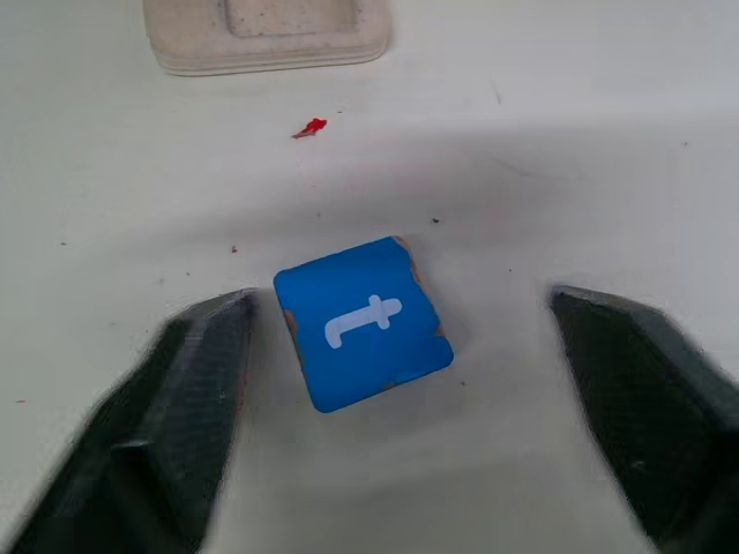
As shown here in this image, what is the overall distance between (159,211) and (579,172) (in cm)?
10.4

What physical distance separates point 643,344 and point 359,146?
7.4 cm

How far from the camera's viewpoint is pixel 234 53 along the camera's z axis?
0.365 ft

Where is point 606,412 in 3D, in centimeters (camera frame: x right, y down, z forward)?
(4.2, 2.4, 7.9)

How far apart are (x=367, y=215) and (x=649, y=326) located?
61mm

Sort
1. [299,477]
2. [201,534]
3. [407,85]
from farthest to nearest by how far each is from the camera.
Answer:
[407,85], [299,477], [201,534]

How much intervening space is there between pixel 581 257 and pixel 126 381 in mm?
100

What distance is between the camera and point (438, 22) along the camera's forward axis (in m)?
0.122

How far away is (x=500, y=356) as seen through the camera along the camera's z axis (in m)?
0.100

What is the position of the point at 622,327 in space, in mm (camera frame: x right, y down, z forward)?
(43, 8, 75)

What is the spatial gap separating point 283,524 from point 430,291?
56 mm

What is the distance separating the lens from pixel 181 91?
108mm

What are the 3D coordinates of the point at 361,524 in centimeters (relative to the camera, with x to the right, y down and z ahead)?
(0.0, 4.8, 8.8)

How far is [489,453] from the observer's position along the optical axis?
3.69 inches

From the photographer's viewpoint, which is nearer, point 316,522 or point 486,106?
point 316,522

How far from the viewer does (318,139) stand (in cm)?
11.1

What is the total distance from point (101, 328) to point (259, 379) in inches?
1.37

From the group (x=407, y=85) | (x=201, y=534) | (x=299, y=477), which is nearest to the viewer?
(x=201, y=534)

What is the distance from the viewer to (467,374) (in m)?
0.098

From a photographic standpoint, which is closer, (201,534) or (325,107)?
(201,534)

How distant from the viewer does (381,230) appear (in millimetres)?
107

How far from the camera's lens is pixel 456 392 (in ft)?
0.318

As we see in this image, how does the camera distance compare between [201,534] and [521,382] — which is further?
[521,382]
